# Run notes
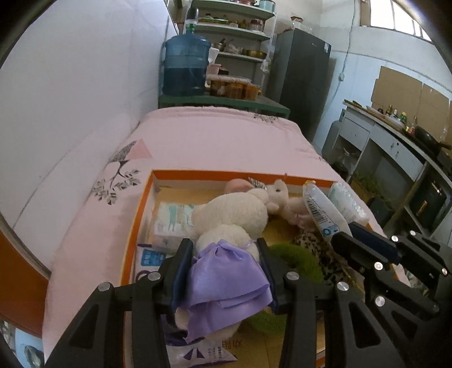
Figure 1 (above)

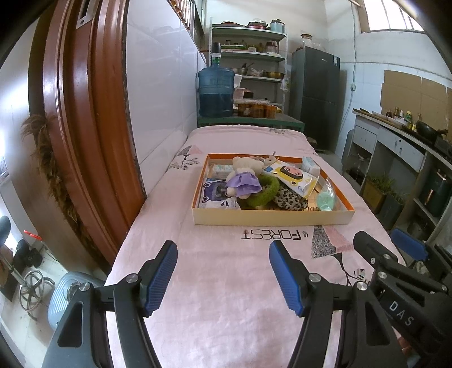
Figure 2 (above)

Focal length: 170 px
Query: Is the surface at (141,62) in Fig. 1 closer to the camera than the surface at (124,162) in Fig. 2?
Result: no
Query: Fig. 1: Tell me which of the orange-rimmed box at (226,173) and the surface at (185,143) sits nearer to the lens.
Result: orange-rimmed box at (226,173)
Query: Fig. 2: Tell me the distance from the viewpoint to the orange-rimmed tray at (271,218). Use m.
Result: 0.27
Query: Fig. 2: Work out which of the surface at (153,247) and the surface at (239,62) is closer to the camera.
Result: surface at (153,247)
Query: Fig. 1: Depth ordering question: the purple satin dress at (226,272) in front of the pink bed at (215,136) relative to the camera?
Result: yes
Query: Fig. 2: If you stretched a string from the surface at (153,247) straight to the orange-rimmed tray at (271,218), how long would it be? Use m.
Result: 0.19
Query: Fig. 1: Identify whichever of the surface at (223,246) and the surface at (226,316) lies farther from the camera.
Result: surface at (223,246)
